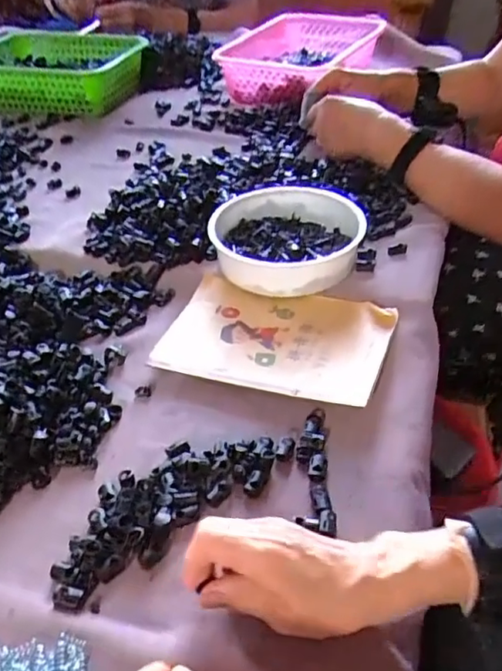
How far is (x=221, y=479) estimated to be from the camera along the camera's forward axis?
1.412 feet

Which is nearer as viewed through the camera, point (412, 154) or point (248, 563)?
point (248, 563)

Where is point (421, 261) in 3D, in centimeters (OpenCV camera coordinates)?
(18.7, -8.0, 63.3)

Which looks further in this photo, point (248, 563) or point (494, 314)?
point (494, 314)

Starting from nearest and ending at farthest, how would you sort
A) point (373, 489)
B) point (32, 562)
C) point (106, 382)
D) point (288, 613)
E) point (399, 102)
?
point (288, 613) → point (32, 562) → point (373, 489) → point (106, 382) → point (399, 102)

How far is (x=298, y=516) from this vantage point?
40.4cm

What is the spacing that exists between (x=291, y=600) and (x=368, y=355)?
0.880 ft

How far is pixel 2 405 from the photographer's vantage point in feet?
1.46

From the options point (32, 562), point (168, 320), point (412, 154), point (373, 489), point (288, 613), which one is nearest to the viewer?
point (288, 613)

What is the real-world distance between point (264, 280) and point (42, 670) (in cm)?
38.6

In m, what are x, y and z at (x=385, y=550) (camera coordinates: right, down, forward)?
(0.082, 0.130, 0.333)

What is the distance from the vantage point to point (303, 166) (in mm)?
780

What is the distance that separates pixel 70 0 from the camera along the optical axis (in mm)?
1312

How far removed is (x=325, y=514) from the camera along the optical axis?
1.315ft

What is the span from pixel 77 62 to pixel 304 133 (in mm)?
512

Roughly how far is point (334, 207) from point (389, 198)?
111 millimetres

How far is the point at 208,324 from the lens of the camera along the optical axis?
567 mm

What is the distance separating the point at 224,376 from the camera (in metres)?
0.51

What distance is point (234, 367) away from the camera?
0.51 m

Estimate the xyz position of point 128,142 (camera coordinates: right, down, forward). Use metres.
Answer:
(-0.192, -0.299, 0.918)

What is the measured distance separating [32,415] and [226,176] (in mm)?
425

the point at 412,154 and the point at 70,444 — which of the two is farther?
the point at 412,154

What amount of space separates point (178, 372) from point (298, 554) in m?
0.24
